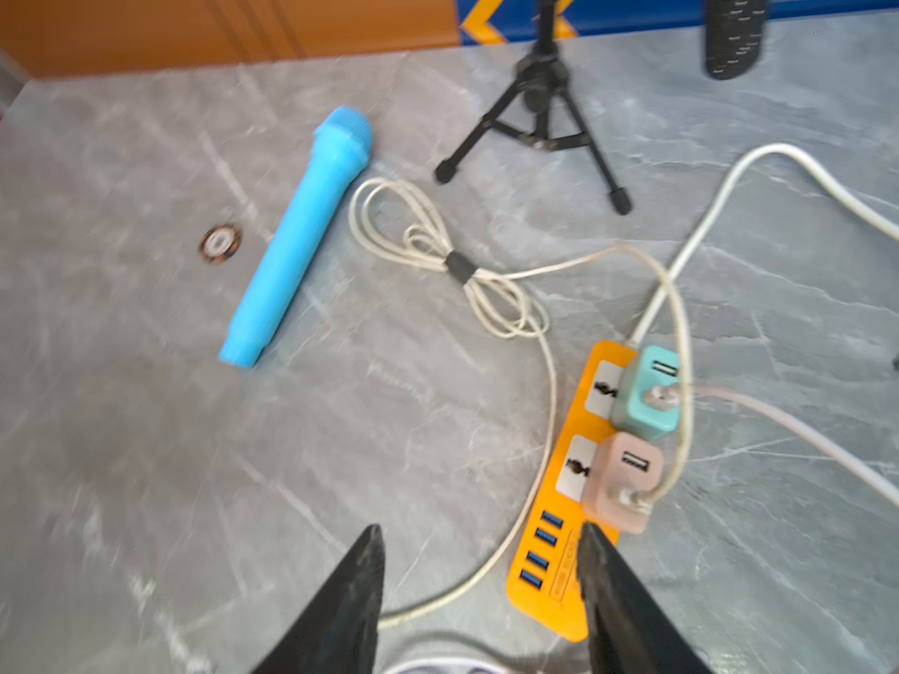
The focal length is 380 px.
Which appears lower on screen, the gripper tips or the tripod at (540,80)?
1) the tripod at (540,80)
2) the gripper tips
2) the gripper tips
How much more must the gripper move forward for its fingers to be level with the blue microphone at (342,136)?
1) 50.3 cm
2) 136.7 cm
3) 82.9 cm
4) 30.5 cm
4) 30.5 cm
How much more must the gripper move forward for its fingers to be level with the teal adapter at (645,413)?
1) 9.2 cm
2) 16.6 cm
1) 9.2 cm
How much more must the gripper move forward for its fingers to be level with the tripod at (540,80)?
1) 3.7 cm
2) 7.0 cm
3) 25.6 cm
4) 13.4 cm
3) 25.6 cm
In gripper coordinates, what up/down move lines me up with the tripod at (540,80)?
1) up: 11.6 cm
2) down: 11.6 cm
1) up: 11.6 cm
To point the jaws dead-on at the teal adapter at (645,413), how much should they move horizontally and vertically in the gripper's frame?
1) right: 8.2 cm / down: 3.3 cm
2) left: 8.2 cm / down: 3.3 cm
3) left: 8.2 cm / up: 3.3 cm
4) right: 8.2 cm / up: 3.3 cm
1) right: 8.2 cm / down: 3.3 cm
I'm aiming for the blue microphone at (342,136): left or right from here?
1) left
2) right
1) left
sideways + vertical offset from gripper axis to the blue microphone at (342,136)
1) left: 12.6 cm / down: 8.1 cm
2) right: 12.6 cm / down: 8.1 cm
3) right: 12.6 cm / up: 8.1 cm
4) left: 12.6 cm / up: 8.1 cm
4) left: 12.6 cm / up: 8.1 cm
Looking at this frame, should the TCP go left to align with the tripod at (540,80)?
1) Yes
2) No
2) No
